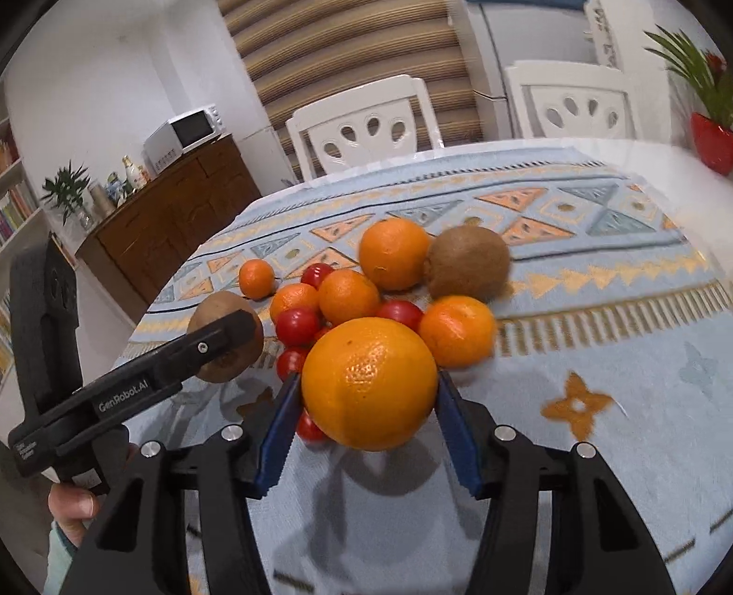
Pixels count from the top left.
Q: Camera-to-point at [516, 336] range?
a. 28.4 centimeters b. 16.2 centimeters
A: b.
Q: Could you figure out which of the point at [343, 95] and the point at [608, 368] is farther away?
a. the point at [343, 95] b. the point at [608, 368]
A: a.
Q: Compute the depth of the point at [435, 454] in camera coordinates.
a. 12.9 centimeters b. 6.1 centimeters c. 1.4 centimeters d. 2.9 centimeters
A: a.
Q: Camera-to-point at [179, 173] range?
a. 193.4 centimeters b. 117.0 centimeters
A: b.
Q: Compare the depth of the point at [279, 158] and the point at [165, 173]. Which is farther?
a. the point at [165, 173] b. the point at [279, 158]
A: b.
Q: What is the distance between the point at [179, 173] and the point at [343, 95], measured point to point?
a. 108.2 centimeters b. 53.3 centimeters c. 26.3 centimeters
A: a.
